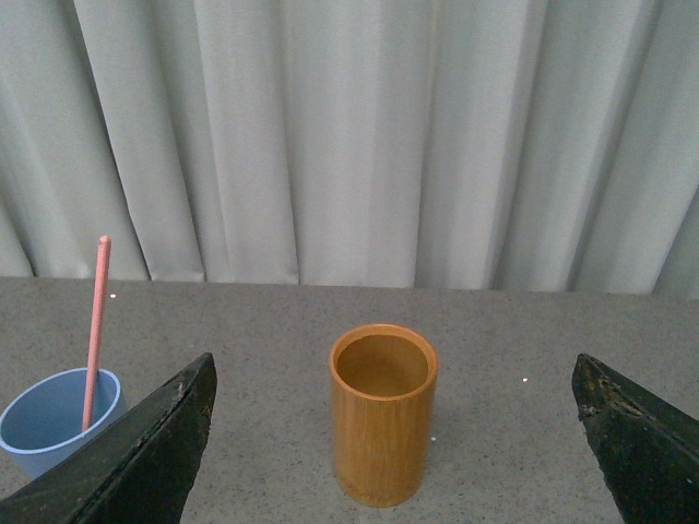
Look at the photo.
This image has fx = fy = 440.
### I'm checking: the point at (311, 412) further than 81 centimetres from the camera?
No.

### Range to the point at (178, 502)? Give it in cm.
8.3 centimetres.

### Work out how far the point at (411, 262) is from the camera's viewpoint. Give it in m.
0.628 metres.

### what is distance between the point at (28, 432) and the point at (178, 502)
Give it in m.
0.327 metres.

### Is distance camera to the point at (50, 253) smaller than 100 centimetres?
Yes.

